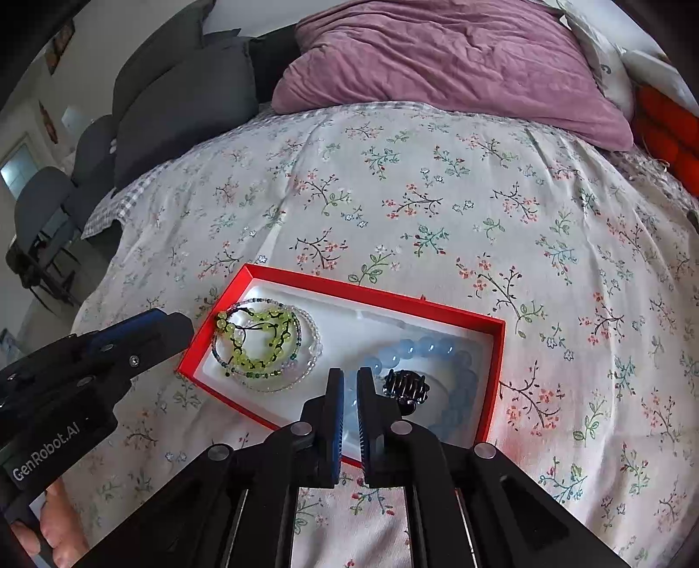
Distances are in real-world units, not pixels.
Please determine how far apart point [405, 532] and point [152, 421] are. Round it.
About 22cm
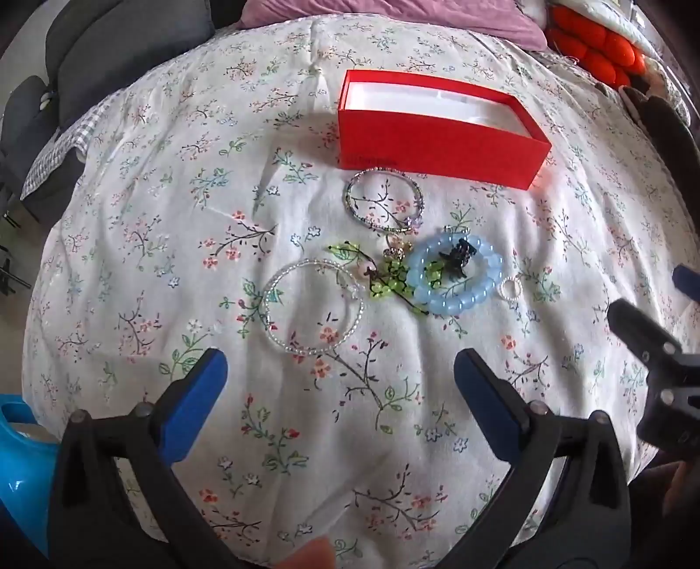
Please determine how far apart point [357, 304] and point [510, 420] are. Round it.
About 11cm
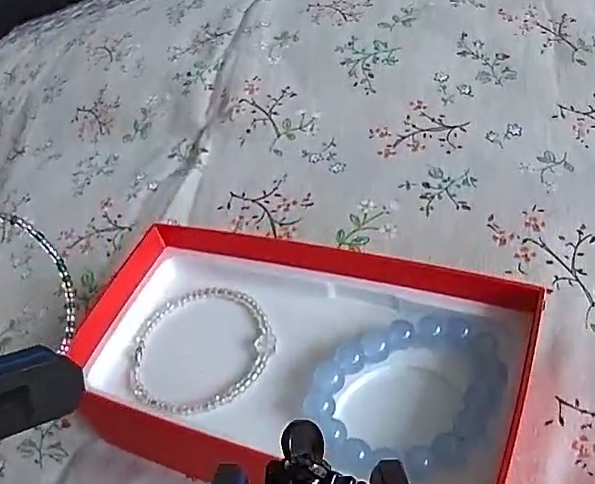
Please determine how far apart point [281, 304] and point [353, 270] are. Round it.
About 3cm
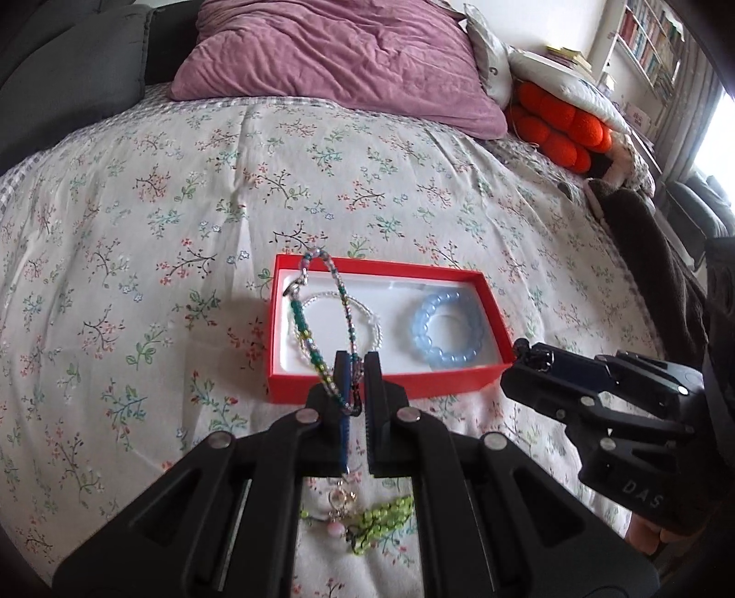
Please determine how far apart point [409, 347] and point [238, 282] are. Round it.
About 15cm
